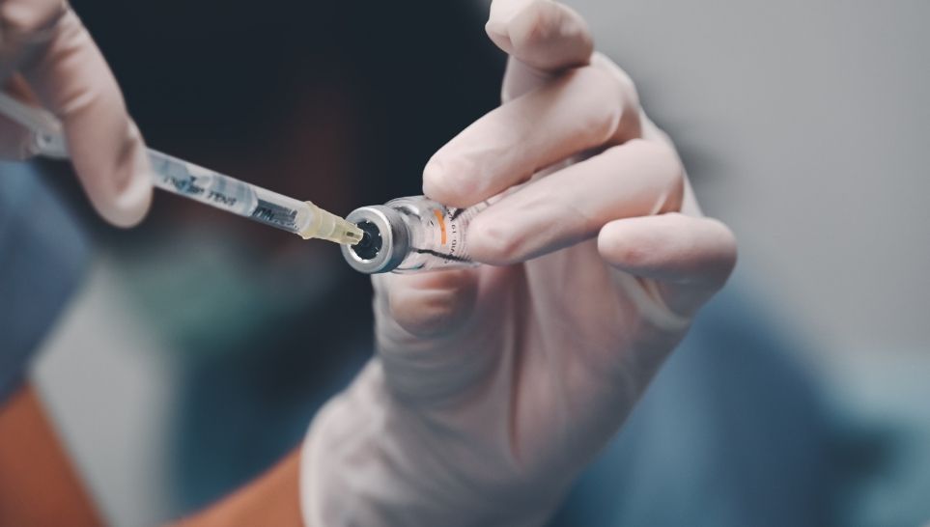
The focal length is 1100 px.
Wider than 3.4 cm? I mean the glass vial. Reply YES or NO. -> NO.
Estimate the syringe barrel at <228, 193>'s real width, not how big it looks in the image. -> 0.6 cm or so.
